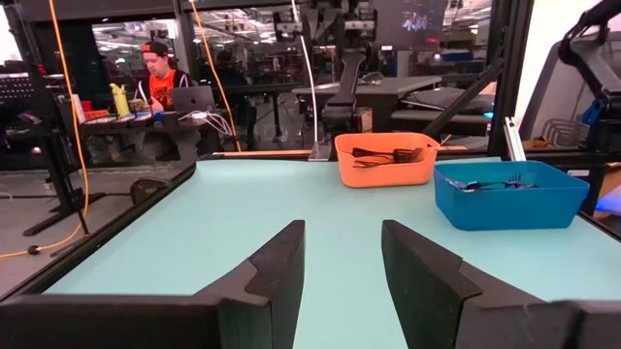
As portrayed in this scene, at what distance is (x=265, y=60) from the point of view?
11.452 ft

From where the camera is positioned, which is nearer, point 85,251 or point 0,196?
point 85,251

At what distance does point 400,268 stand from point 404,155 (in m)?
0.651

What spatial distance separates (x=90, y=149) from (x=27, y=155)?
29.11 inches

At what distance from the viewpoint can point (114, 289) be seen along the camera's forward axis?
0.376 m

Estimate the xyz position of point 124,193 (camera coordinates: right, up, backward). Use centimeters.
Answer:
(-176.3, -14.7, -291.6)

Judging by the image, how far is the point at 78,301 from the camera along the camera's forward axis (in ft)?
0.116

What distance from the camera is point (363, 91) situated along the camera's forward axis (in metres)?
1.120

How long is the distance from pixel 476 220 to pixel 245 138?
134.50 inches

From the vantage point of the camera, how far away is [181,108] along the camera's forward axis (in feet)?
7.614

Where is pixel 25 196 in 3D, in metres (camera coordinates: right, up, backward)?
(-2.829, -0.184, -3.058)

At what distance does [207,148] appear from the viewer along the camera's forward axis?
2.457 metres

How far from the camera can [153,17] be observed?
10.577 feet

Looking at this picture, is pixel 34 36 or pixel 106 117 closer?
pixel 106 117

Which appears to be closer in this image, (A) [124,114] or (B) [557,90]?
(B) [557,90]

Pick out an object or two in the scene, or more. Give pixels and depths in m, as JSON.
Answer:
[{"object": "person", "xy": [155, 79], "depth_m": 2.337}]

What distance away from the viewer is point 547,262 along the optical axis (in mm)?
386

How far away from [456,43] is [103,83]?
380.5cm
